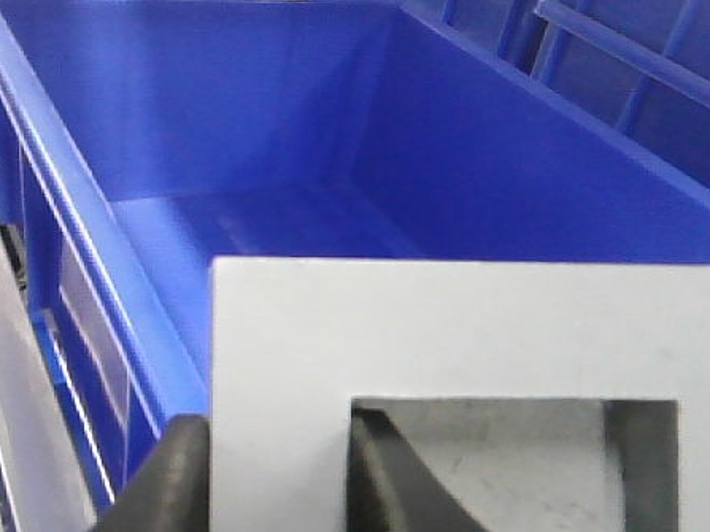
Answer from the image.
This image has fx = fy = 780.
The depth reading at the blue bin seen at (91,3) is 0.515 meters.
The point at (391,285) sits 0.115 meters from the camera.
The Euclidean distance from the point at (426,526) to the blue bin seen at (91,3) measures 0.510 meters.
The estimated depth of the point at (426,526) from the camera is 0.087 meters.
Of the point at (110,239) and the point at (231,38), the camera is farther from the point at (231,38).
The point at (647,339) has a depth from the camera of 0.122 meters.
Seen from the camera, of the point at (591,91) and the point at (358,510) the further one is the point at (591,91).
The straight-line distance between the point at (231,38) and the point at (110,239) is 0.323 meters.
